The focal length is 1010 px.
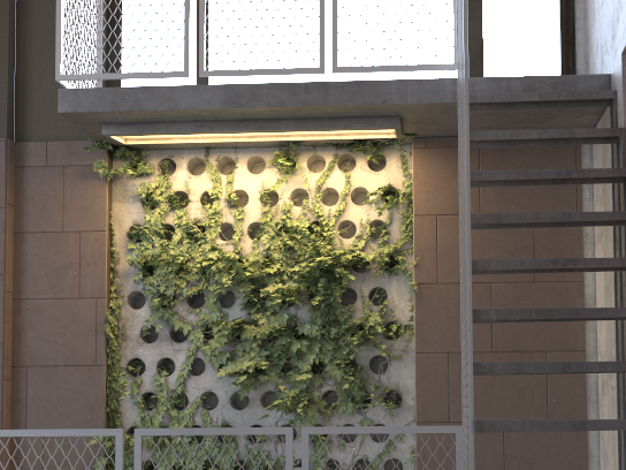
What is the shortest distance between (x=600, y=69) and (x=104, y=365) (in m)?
4.15

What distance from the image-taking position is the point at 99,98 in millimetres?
6959

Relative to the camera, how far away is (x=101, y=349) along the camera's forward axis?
24.8 feet

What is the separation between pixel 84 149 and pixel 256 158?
4.13 feet

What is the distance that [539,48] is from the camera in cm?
771

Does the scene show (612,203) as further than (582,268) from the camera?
Yes

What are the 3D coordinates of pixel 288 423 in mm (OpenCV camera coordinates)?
(-185, 1395, 7419)

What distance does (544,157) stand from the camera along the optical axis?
7349 millimetres

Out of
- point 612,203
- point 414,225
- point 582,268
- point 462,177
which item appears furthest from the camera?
point 414,225

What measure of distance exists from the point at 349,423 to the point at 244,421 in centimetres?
78

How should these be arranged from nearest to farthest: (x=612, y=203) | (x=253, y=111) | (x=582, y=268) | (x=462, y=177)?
(x=582, y=268) < (x=462, y=177) < (x=612, y=203) < (x=253, y=111)

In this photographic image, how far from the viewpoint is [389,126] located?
697 cm

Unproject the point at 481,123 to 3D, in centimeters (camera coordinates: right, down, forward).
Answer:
(119, -77, 714)

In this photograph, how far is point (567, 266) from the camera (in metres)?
5.47

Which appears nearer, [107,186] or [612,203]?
[612,203]

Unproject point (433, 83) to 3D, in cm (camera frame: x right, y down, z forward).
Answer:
(79, -98, 670)

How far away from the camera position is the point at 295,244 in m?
7.62

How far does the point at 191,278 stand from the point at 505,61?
2.88m

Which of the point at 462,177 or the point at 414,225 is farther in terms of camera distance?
the point at 414,225

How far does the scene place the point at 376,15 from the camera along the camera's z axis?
7907 millimetres

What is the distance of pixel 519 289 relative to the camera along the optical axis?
7204mm

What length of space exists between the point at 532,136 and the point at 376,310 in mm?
1945

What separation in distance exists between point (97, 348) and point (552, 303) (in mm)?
3364
